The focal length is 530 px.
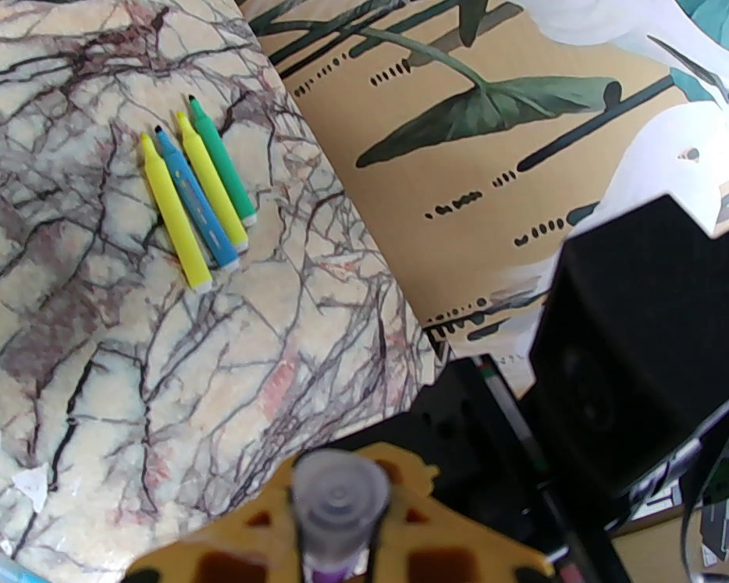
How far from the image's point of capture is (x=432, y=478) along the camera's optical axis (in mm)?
134

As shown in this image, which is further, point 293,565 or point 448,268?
point 448,268

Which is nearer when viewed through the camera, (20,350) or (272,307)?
(20,350)

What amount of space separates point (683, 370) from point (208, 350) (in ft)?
1.029

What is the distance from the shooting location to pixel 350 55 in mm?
611

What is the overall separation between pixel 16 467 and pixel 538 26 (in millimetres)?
653

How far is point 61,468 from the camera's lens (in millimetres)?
214

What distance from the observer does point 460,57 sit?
584mm

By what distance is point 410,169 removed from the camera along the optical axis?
2.186ft

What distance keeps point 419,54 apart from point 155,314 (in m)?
0.464

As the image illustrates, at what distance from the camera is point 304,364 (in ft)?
1.417

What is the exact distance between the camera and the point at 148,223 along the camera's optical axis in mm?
327

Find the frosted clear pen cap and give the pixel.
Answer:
(339,496)

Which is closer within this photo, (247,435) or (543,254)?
(247,435)

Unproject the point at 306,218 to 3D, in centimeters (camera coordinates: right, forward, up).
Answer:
(-5.9, 52.4, 7.4)

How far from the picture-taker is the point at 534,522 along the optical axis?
12.7 centimetres

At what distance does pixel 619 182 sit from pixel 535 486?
58.9 cm

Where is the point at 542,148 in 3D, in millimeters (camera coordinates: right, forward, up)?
(227, 615, 177)
